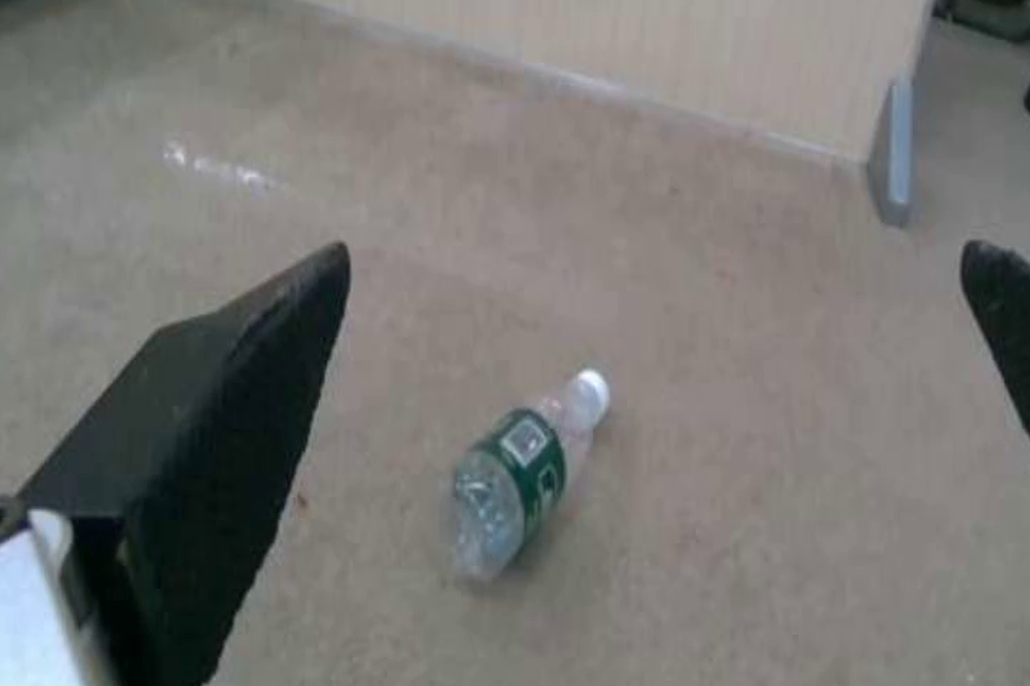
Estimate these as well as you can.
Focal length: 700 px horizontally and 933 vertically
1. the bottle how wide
My estimate is 2.4 inches.
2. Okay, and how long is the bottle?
Estimated 6.5 inches.
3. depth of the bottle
Roughly 17.1 inches from the viewpoint.
